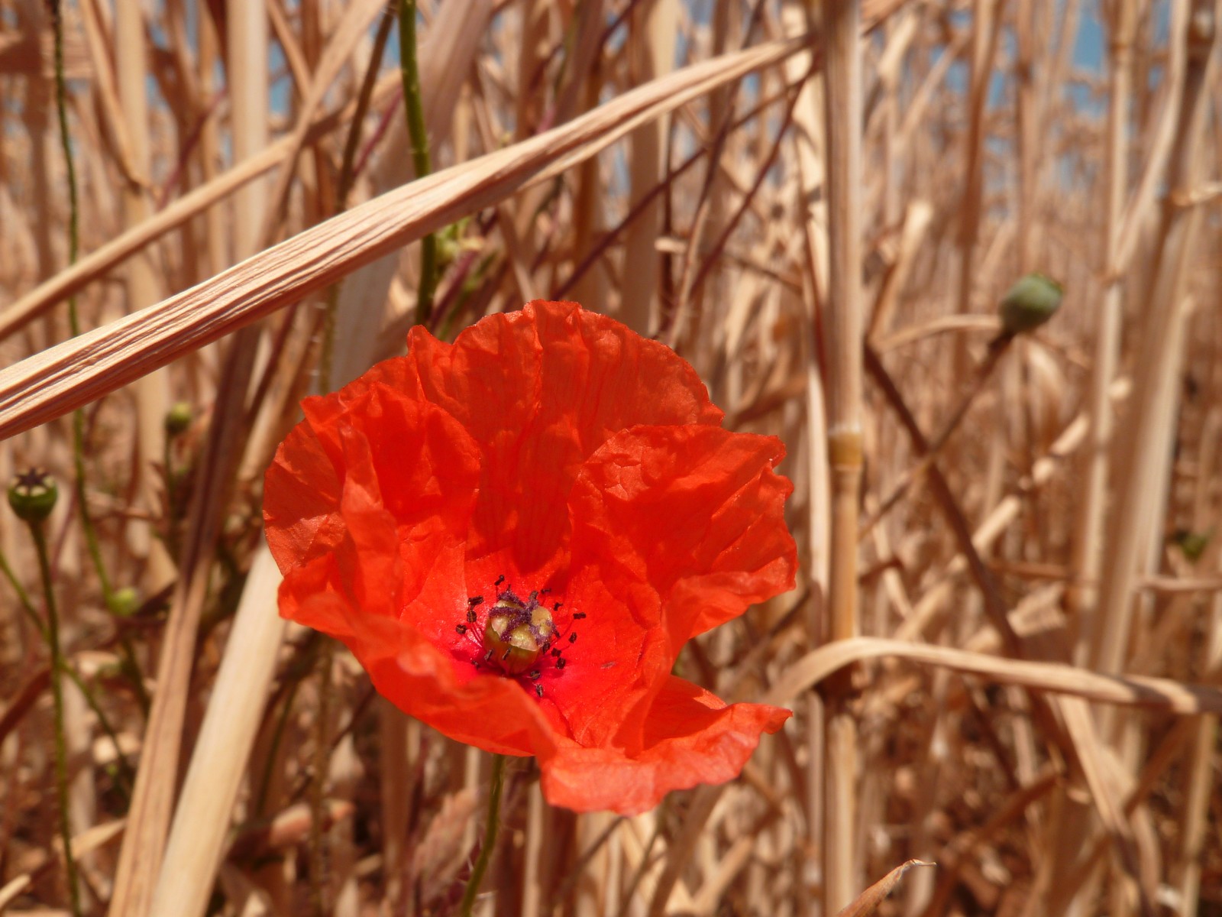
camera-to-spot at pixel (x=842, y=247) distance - 19.1 cm
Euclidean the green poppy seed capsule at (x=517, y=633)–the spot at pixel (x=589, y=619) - 0.9 cm
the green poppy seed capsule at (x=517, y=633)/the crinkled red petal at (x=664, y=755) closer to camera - The crinkled red petal
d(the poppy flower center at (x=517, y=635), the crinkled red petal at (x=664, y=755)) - 3.3 cm
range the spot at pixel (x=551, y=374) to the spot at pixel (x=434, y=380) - 1.3 cm
